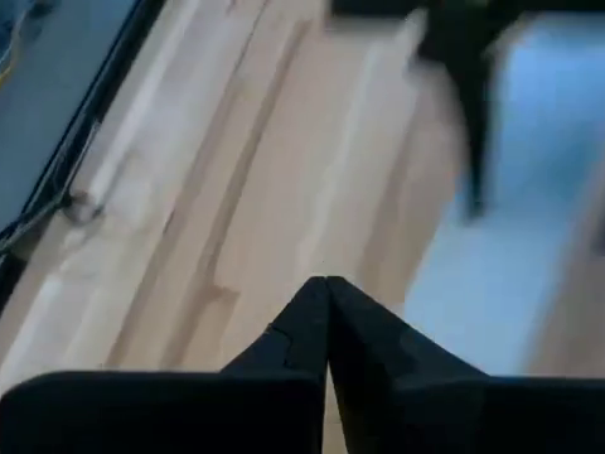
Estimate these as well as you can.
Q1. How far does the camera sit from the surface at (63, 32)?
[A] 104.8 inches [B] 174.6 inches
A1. A

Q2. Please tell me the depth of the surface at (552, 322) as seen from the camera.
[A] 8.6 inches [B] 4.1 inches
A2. A

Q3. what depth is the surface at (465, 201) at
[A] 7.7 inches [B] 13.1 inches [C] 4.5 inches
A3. A

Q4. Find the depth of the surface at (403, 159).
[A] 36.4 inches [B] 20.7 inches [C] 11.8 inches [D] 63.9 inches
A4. C

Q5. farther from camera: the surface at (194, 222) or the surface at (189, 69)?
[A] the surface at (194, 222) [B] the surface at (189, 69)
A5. B

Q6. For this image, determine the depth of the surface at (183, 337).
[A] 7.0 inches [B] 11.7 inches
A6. B

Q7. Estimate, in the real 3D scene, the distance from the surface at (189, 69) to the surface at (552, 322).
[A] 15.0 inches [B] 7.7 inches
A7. A

